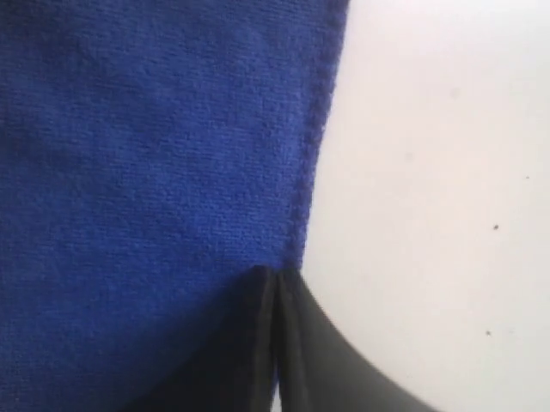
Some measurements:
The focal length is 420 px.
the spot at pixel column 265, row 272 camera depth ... 11.1 centimeters.
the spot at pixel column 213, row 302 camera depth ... 12.3 centimeters.
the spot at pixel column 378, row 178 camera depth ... 13.0 centimeters.
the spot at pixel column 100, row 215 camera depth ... 11.2 centimeters.
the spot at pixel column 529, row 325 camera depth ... 15.3 centimeters.
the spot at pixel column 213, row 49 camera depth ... 11.3 centimeters.
